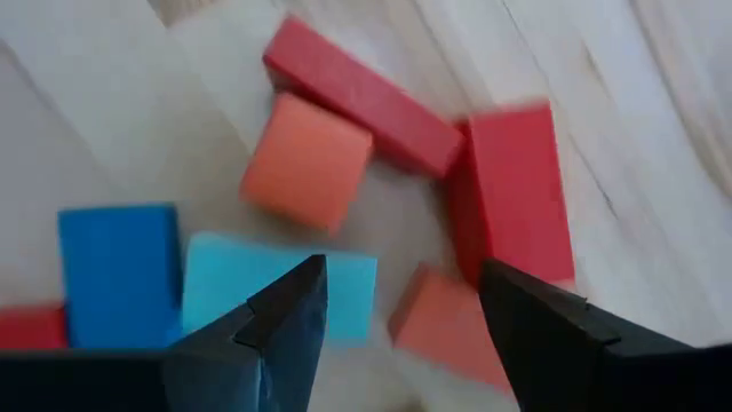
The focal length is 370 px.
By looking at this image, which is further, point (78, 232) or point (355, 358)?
point (355, 358)

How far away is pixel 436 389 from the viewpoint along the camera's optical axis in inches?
5.85

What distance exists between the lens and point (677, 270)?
0.521 ft

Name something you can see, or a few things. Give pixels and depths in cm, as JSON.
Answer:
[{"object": "red bar", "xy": [360, 97], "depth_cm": 10.4}, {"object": "red block", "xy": [510, 188], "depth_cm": 11.4}, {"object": "light blue block", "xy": [243, 270], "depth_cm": 11.8}, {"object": "orange block", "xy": [305, 160], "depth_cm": 10.4}]

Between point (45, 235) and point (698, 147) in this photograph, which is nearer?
point (45, 235)

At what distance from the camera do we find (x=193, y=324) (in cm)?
11.8

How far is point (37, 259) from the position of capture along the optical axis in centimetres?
12.4

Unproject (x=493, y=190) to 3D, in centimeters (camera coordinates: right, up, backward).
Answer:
(3.7, 0.6, -11.3)

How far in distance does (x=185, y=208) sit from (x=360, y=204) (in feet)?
0.20

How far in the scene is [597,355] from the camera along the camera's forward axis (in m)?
0.06

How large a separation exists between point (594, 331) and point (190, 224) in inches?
4.82

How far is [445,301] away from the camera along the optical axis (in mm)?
130

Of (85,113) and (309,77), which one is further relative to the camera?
(85,113)

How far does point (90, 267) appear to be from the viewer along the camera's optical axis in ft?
0.37

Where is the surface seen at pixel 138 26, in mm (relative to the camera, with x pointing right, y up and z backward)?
(-77, 60, -122)

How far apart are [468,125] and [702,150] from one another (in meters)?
0.12

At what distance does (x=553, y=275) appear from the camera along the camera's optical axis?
119mm

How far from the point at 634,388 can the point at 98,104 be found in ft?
0.52
